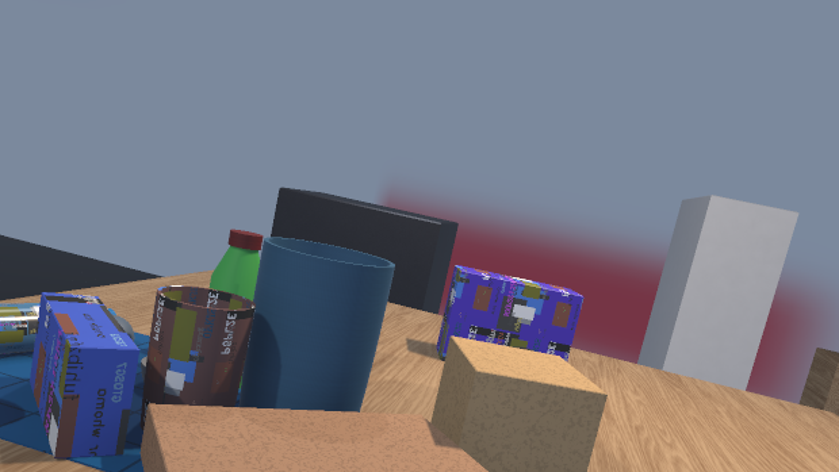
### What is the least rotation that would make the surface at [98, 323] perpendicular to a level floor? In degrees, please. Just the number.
90

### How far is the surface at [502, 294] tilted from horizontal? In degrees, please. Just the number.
90

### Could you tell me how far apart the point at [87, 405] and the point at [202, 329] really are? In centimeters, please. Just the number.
8.7

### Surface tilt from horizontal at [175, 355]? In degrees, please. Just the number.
89

